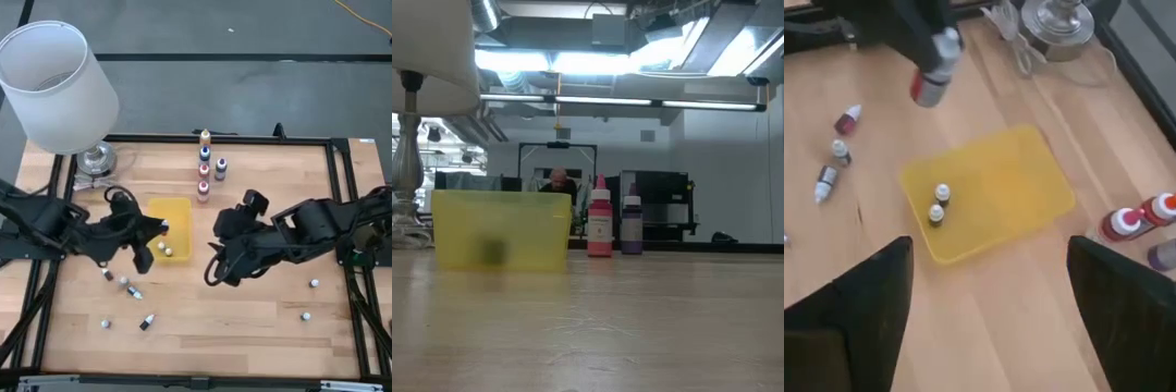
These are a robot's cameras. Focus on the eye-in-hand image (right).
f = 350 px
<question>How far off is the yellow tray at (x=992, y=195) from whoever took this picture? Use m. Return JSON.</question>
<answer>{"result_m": 0.483}</answer>
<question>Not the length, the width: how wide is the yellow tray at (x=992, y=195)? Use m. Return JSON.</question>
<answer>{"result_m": 0.152}</answer>
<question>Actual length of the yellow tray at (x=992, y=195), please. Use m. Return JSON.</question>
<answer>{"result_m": 0.218}</answer>
